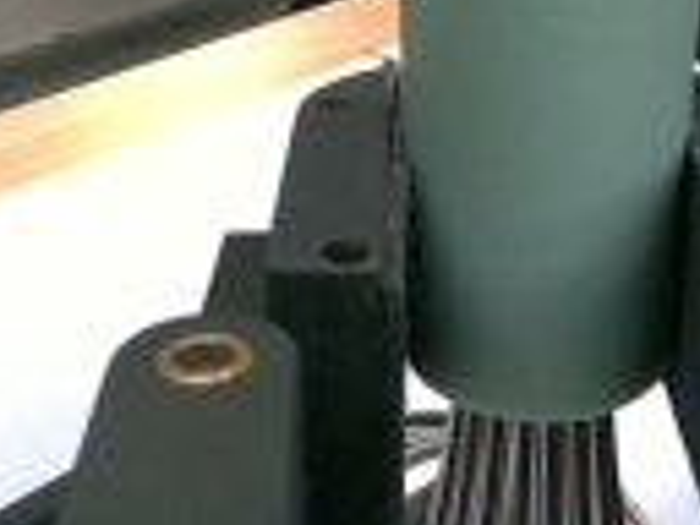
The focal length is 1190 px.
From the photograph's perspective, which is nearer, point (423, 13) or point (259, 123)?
point (423, 13)

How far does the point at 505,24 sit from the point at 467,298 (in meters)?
0.023

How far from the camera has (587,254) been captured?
9.0 cm

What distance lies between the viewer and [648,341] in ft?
0.317

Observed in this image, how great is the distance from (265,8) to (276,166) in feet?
4.317

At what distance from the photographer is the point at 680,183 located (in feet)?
0.304

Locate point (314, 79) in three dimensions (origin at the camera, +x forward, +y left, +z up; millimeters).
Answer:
(608, 18, 95)

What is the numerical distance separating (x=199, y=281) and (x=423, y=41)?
0.397 m

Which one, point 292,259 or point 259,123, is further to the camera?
point 259,123

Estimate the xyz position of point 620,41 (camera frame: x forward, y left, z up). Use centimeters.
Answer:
(8.1, -1.9, 1.5)

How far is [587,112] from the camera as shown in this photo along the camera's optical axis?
0.084 metres

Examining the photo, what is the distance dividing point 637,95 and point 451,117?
0.014 m

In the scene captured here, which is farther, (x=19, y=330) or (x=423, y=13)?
(x=19, y=330)

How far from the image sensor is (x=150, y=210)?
1.661ft

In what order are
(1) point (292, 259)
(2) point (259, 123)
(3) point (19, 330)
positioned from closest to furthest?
(1) point (292, 259), (3) point (19, 330), (2) point (259, 123)

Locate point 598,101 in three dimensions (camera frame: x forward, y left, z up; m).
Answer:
(0.083, -0.018, 0.012)

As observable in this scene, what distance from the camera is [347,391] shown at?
7.9 cm

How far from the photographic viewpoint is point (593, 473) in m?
0.097

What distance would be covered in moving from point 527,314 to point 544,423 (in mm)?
10

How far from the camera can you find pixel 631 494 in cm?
41.7

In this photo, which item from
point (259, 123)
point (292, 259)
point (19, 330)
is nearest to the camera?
point (292, 259)

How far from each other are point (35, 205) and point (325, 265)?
1.474 ft

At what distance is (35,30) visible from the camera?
5.622 feet
